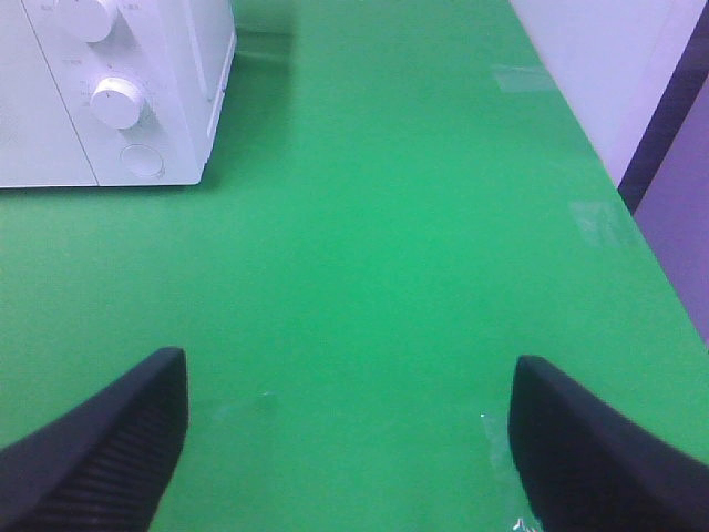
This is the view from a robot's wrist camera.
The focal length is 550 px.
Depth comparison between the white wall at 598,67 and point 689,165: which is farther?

Looks like point 689,165.

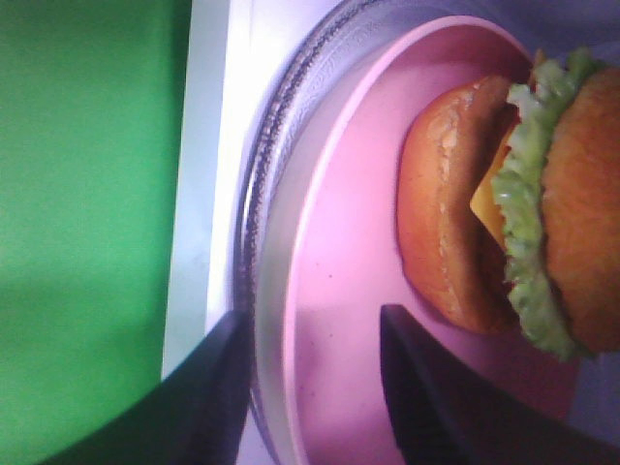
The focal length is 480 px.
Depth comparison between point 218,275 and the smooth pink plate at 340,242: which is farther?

Looks like the smooth pink plate at 340,242.

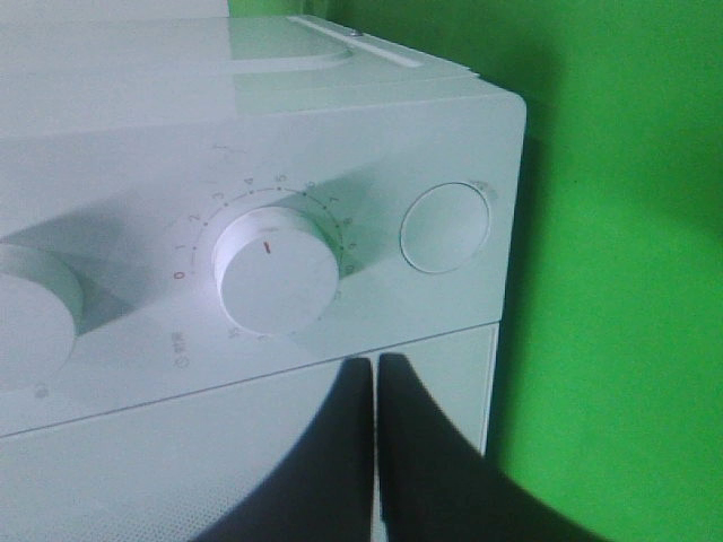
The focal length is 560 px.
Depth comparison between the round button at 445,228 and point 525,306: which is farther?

Looks like point 525,306.

